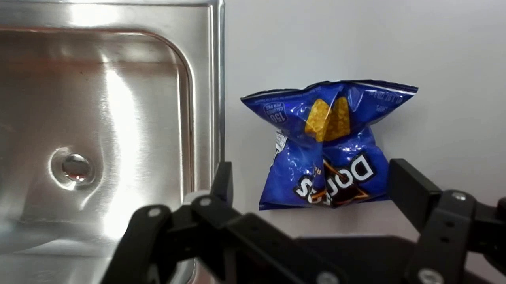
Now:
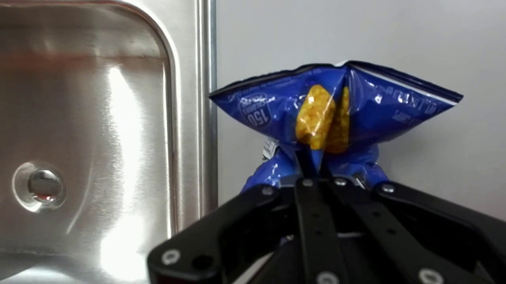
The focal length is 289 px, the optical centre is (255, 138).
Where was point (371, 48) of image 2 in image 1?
[341, 69]
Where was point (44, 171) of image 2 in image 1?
[74, 155]
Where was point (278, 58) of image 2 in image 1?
[272, 75]
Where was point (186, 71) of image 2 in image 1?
[202, 84]
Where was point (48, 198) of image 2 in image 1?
[78, 177]
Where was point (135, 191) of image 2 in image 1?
[153, 172]
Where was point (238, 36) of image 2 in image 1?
[242, 58]
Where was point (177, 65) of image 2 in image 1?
[195, 79]
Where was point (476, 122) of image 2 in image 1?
[418, 124]
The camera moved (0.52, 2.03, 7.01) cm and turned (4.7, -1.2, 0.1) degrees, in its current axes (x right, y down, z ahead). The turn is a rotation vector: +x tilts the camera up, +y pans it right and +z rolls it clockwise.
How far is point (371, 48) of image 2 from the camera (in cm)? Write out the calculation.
Match in image 1: (341, 69)
Lens distortion: small
Corrected for the turn = (341, 69) rotated by (-4.7, 1.2, -0.1) degrees = (346, 93)
Parallax in y = 93 - 48 = 45 px
Pixels from centre = 93 - 138 = -45 px
Depth = (focal length · move down - pixels from centre · move ahead) / parallax = (289 · 2.03 - (-45) · 7.01) / 45 = (586.67 - (-315.45)) / 45 = 902.12 / 45 = 20.0 cm
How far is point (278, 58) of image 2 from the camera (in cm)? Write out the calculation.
Match in image 1: (272, 75)
Lens distortion: small
Corrected for the turn = (272, 75) rotated by (-4.7, 1.2, -0.1) degrees = (278, 99)
Parallax in y = 99 - 58 = 41 px
Pixels from centre = 99 - 138 = -39 px
Depth = (focal length · move down - pixels from centre · move ahead) / parallax = (289 · 2.03 - (-39) · 7.01) / 41 = (586.67 - (-273.39)) / 41 = 860.06 / 41 = 21.0 cm
